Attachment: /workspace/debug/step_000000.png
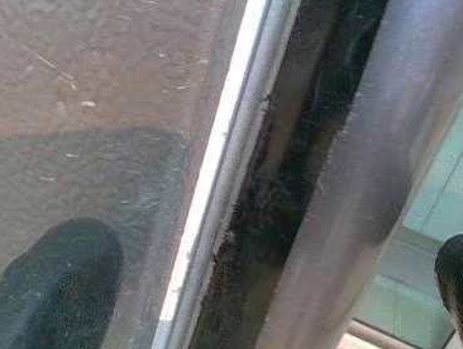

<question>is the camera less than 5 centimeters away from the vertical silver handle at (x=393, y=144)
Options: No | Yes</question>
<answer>No</answer>
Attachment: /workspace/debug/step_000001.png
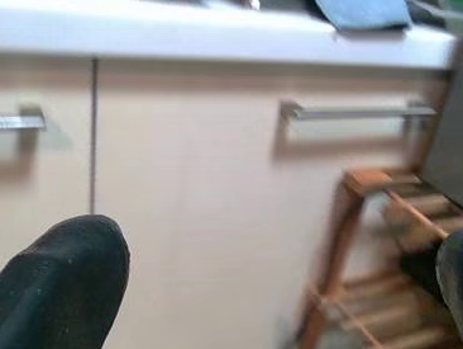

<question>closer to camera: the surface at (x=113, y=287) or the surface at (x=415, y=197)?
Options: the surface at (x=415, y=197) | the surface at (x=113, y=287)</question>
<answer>the surface at (x=113, y=287)</answer>
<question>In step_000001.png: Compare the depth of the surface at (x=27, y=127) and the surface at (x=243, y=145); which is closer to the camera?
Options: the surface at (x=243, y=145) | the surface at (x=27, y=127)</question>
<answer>the surface at (x=27, y=127)</answer>
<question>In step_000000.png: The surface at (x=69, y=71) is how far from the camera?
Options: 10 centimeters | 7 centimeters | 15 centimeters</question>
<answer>10 centimeters</answer>
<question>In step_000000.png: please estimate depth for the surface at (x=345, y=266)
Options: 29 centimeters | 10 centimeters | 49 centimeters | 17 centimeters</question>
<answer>10 centimeters</answer>
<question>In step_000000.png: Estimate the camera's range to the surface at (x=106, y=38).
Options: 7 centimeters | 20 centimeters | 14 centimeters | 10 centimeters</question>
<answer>10 centimeters</answer>
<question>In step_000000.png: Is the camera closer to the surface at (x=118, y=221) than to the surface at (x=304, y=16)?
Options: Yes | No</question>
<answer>No</answer>
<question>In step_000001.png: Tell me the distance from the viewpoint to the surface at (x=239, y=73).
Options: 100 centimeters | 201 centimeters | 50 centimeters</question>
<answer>50 centimeters</answer>
